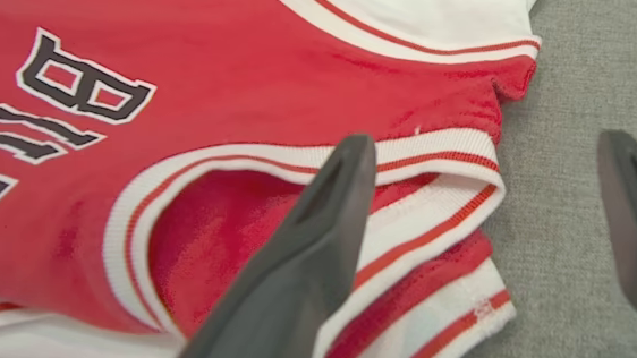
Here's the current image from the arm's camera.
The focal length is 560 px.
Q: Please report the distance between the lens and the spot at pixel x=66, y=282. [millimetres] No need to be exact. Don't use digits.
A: one hundred seventy-four millimetres
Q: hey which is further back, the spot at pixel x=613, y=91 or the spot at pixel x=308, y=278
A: the spot at pixel x=613, y=91
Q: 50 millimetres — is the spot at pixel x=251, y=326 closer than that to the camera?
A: no
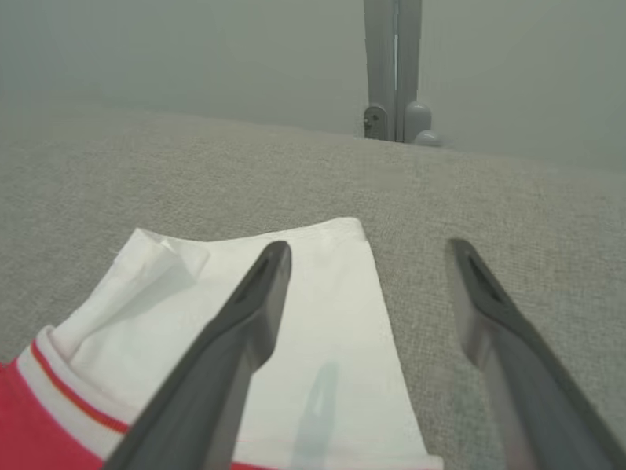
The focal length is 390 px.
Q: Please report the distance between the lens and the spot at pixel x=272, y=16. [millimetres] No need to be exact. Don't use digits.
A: five hundred five millimetres
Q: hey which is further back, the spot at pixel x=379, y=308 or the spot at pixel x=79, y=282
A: the spot at pixel x=79, y=282
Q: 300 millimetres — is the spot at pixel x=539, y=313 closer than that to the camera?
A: yes
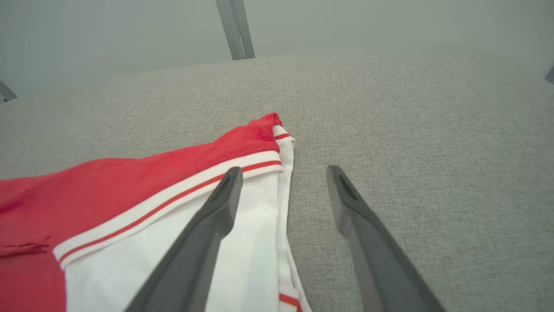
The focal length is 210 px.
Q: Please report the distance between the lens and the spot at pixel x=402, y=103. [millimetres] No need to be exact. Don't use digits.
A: two hundred twenty millimetres
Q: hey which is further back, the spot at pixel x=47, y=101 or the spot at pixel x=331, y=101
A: the spot at pixel x=47, y=101
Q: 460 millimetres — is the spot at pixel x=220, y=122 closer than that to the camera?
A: yes
